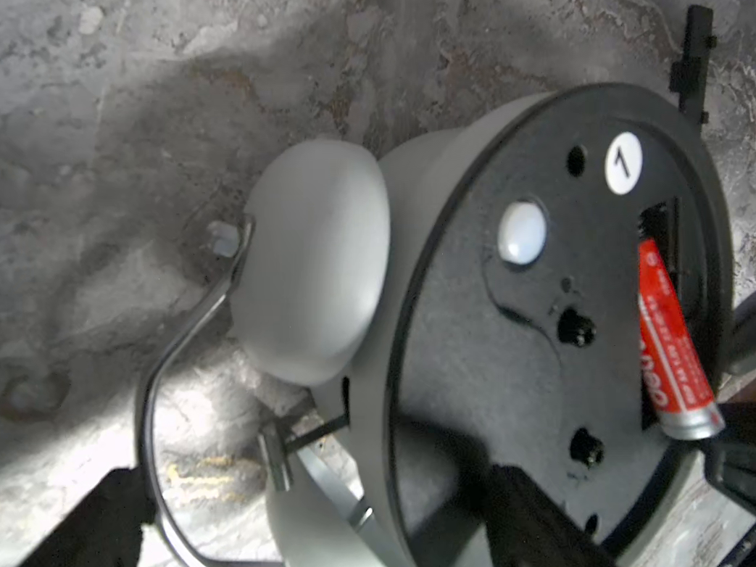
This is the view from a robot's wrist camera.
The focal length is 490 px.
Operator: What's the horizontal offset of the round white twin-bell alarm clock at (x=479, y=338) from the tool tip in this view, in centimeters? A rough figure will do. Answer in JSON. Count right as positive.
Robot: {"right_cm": 3}
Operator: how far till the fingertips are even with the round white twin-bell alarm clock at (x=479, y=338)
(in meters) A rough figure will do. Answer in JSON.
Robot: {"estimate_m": 0.01}
